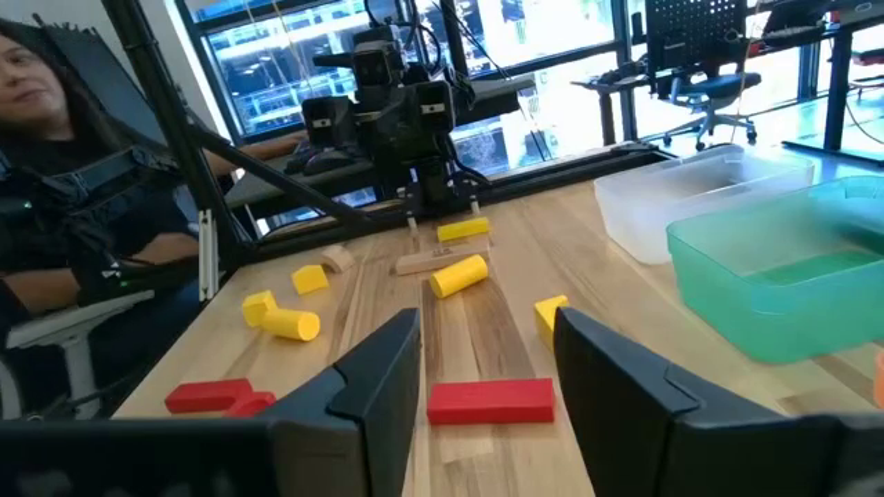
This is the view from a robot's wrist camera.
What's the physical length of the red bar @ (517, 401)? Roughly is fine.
0.09 metres
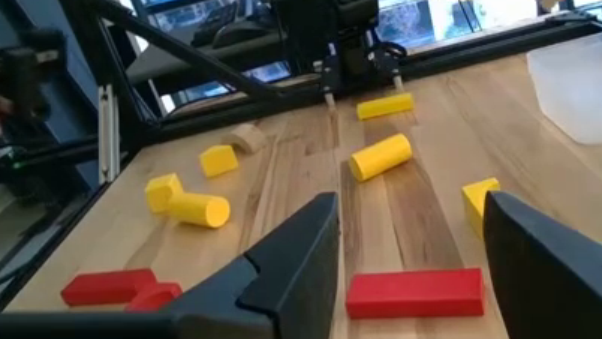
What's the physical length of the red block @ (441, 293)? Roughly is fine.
0.09 metres
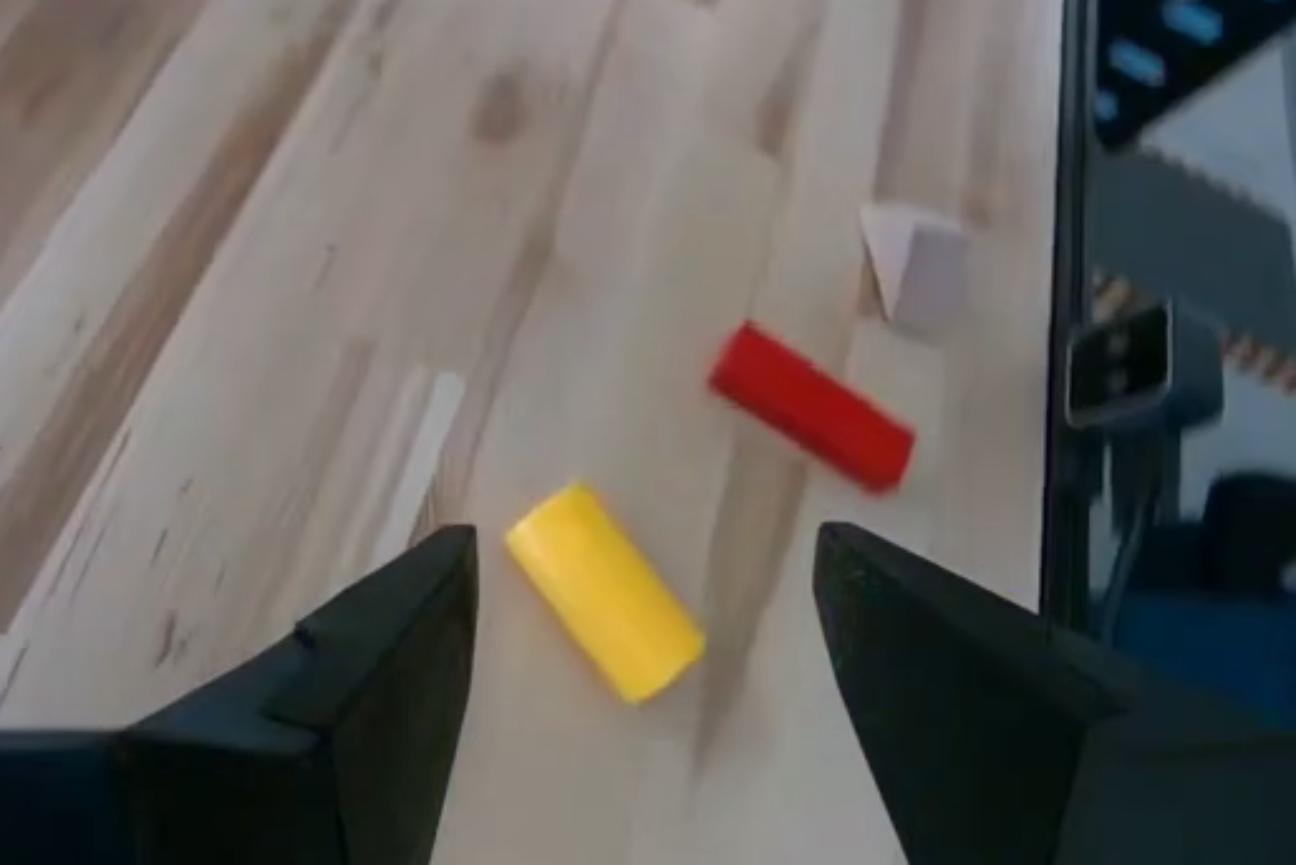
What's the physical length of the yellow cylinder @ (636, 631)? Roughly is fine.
0.06 metres
